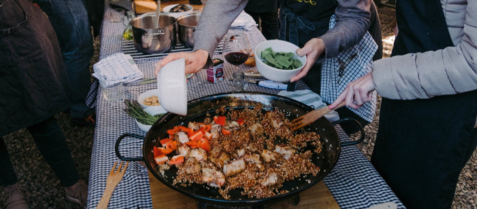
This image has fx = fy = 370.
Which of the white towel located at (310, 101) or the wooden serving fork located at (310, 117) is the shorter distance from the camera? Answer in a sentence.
Comparing the white towel located at (310, 101) with the wooden serving fork located at (310, 117), the nearer to the camera is the wooden serving fork.

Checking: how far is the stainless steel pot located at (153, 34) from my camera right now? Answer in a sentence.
The z-distance from the camera to the stainless steel pot located at (153, 34) is 1.57 m.

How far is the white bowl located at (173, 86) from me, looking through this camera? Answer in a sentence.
The estimated depth of the white bowl located at (173, 86) from the camera is 0.91 m.

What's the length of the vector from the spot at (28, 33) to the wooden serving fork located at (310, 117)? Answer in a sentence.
Measured point to point, the spot at (28, 33) and the wooden serving fork located at (310, 117) are 1.07 m apart.

